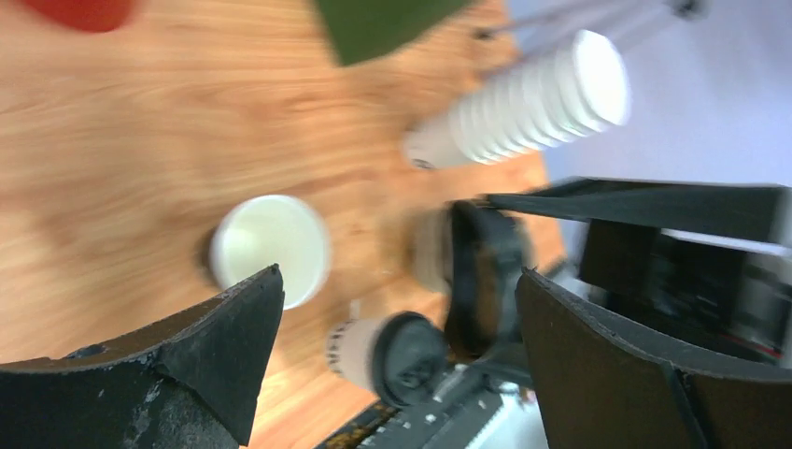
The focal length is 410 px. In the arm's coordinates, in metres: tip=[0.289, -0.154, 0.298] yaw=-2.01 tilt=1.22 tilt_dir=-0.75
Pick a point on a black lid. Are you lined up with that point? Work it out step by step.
Black lid: at (411, 348)
Going straight down, the gripper lands at: (190, 296)
Offset right in the picture ≈ 0.167 m
Offset up in the picture ≈ -0.044 m
Picture right, in the arm's axes = (cos(yaw), sin(yaw)) = (cos(-2.01), sin(-2.01)) = (-0.425, -0.905)
Picture up, in the arm's axes = (-sin(yaw), cos(yaw)) = (0.905, -0.425)
Move = offset right × picture right + offset up × picture up = 0.167 × (-0.425, -0.905) + (-0.044) × (0.905, -0.425) = (-0.111, -0.132) m
Goal = tip + move = (0.289, -0.154) + (-0.111, -0.132) = (0.178, -0.286) m
Length of the move = √((-0.111)² + (-0.132)²) = 0.172 m
Lined up (within 0.02 m)? 0.172 ≥ 0.02, so no
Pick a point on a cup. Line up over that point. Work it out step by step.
Cup: at (271, 233)
Going straight down, the gripper lands at: (190, 296)
Offset right in the picture ≈ 0.031 m
Offset up in the picture ≈ 0.049 m
Picture right, in the arm's axes = (cos(yaw), sin(yaw)) = (cos(-2.01), sin(-2.01)) = (-0.425, -0.905)
Picture up, in the arm's axes = (-sin(yaw), cos(yaw)) = (0.905, -0.425)
Move = offset right × picture right + offset up × picture up = 0.031 × (-0.425, -0.905) + 0.049 × (0.905, -0.425) = (0.031, -0.049) m
Goal = tip + move = (0.289, -0.154) + (0.031, -0.049) = (0.320, -0.203) m
Length of the move = √(0.031² + (-0.049)²) = 0.058 m
Lined up to begin with (within 0.02 m)? 0.058 ≥ 0.02, so no
